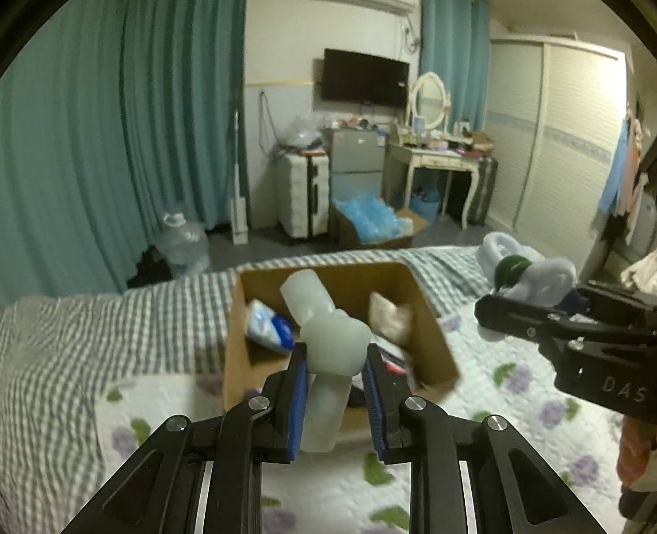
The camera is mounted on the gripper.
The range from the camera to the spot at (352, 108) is 179.1 centimetres.
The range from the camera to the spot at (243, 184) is 187.9 centimetres.
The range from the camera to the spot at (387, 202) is 215.9 centimetres.
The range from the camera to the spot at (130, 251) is 141.6 centimetres.
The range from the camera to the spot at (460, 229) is 214.1 centimetres.
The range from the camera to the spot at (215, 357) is 31.5 centimetres.
